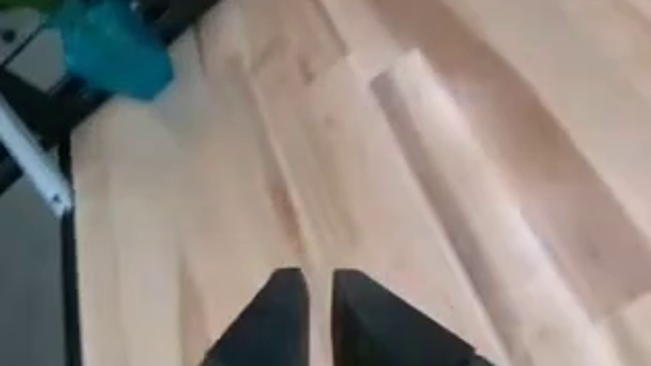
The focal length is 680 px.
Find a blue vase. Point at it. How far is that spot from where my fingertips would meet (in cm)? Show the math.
Where the fingertips would meet: at (332, 297), depth ~ 10.9 cm
Blue vase: at (117, 55), depth ~ 62.0 cm
Forward = object depth - fingertip depth = 62.0 - 10.9 = 51.1 cm
Right of the fingertips ~ -14.8 cm
Down from the fingertips ~ -13.5 cm
Distance = sqrt(forward**2 + right**2 + down**2) = sqrt(51.1**2 + (-14.8)**2 + (-13.5)**2) = 54.9 cm
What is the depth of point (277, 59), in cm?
57.3
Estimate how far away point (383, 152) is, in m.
0.46
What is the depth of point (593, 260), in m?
0.34
